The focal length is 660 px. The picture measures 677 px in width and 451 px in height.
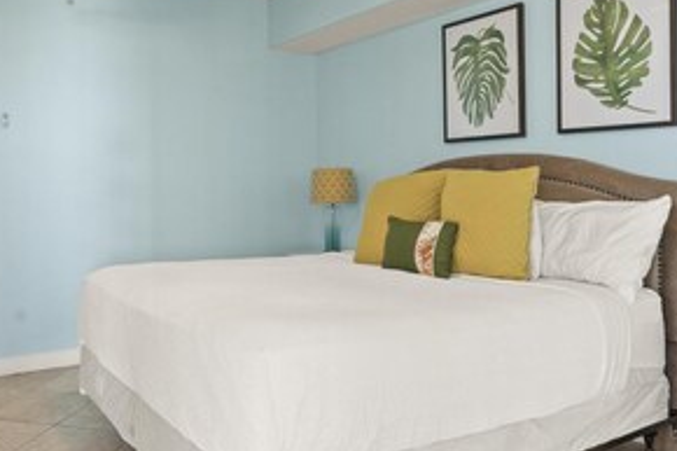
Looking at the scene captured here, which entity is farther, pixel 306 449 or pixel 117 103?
pixel 117 103

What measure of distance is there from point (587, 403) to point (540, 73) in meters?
1.85

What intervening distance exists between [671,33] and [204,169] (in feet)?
10.5

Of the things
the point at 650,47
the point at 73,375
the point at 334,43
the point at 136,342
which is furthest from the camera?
the point at 334,43

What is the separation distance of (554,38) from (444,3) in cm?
77

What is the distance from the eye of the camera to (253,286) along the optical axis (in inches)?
108

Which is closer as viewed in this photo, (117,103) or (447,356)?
(447,356)

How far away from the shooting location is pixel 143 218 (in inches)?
184

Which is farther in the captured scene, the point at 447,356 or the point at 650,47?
the point at 650,47

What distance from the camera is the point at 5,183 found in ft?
13.5

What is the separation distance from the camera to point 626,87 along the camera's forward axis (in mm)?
3242

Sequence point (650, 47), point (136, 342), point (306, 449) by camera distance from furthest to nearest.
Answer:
point (650, 47)
point (136, 342)
point (306, 449)

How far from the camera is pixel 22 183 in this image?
418cm

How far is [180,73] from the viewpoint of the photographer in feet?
15.7

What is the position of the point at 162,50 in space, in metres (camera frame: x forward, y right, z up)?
(4.68, -1.32, 1.31)

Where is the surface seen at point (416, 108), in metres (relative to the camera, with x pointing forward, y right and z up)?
(4.52, 0.52, 0.82)

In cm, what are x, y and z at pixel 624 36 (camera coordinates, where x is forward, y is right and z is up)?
(323, 136, 92)

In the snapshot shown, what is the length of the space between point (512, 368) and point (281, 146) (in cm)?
343

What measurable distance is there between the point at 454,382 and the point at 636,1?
6.98ft

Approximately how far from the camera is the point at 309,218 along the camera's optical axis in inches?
218

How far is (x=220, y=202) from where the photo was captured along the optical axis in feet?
16.6

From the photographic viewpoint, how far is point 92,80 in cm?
441

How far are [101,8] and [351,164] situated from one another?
219 centimetres
